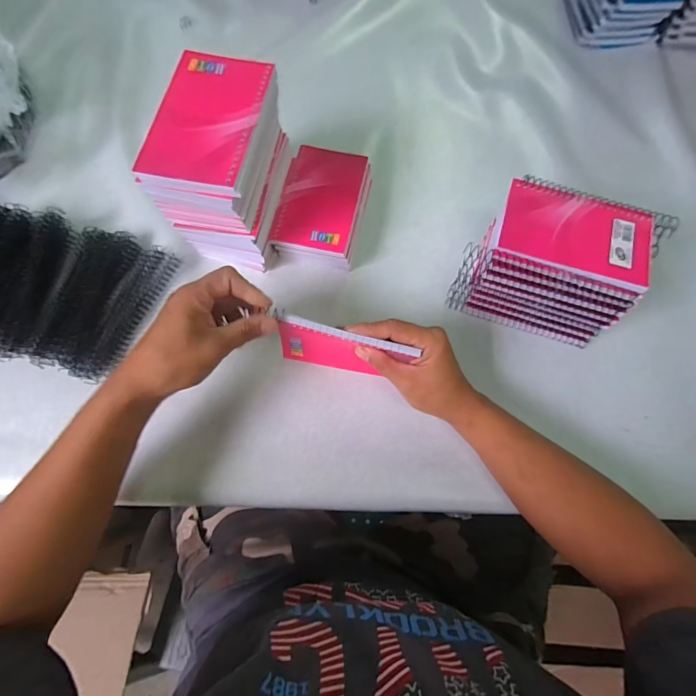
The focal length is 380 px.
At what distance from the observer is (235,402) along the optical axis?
1.268 ft

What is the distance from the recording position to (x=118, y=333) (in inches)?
15.17

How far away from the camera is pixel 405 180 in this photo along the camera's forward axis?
0.470m

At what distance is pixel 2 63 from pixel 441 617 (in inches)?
27.81

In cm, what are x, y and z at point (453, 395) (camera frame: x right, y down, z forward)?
(9.3, 4.1, 32.9)

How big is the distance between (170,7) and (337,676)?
0.805 m

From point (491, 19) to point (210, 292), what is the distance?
61.0cm

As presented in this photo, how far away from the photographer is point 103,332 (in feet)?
1.257

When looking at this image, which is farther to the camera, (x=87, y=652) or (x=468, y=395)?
(x=87, y=652)

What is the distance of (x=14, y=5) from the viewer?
52.2 centimetres

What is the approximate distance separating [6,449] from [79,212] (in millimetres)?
262

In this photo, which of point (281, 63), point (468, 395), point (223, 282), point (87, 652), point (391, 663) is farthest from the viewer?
point (281, 63)

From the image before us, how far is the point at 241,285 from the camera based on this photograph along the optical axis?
0.998 feet

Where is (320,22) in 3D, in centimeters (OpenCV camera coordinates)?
(-4.1, -47.5, 54.8)

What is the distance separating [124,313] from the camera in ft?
1.295

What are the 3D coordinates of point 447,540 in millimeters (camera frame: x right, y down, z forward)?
(124, 237, 464)

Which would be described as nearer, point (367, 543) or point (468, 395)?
point (468, 395)

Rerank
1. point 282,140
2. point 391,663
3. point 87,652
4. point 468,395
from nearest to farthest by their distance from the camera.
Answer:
1. point 391,663
2. point 468,395
3. point 282,140
4. point 87,652

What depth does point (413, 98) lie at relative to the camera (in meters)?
0.514

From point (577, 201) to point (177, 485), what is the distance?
45.7cm

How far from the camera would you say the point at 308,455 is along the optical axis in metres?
0.367

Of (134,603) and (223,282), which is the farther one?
(134,603)

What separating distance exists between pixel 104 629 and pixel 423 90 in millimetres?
804
